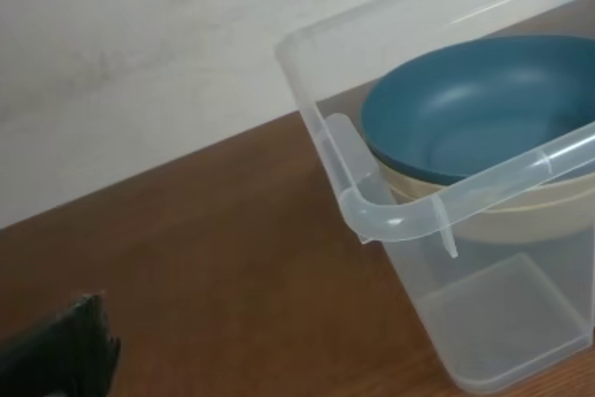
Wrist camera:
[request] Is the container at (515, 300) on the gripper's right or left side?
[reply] Right.
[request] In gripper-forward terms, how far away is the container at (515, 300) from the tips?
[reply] 0.119 m.
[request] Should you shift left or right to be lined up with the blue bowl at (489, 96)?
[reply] Right.
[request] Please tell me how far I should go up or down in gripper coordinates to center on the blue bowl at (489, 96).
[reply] Down by 0.089 m.
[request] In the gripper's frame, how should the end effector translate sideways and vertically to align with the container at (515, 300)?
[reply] Right by 0.071 m, down by 0.109 m.
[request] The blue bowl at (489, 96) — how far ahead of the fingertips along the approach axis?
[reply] 0.330 m.
